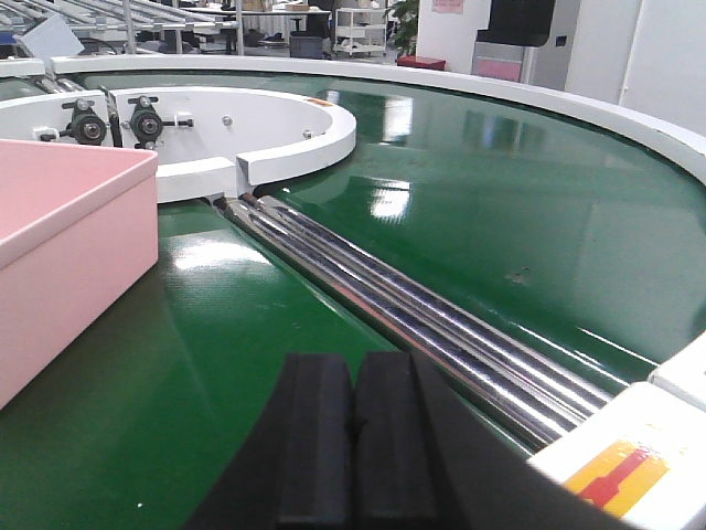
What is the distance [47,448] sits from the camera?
0.307 meters

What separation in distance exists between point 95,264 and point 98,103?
0.745 m

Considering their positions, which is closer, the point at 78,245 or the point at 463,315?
the point at 78,245

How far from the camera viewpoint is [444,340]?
0.417m

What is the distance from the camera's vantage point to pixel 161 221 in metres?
0.601

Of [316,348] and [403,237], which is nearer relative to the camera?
[316,348]

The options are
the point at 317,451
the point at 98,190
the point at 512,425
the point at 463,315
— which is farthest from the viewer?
the point at 463,315

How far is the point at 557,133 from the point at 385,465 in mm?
1046

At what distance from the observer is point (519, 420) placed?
13.65 inches

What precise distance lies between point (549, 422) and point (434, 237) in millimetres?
276

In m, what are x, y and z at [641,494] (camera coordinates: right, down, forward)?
(0.138, 0.118, 0.260)

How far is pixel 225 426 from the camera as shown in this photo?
326mm

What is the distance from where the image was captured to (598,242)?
584mm

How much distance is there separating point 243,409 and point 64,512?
0.344 ft

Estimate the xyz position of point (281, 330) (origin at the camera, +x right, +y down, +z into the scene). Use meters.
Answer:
(-0.053, 0.065, 0.417)

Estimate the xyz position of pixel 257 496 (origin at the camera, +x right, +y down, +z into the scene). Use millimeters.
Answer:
(-13, 35, 76)

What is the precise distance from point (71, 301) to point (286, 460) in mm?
349

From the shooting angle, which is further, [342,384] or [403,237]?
[403,237]

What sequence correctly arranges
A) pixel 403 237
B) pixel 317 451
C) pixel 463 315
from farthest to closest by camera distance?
pixel 403 237 → pixel 463 315 → pixel 317 451

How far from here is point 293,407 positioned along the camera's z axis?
0.095 metres

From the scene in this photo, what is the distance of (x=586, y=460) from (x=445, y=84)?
49.40 inches

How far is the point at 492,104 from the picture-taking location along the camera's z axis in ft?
4.125

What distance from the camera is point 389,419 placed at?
0.298ft
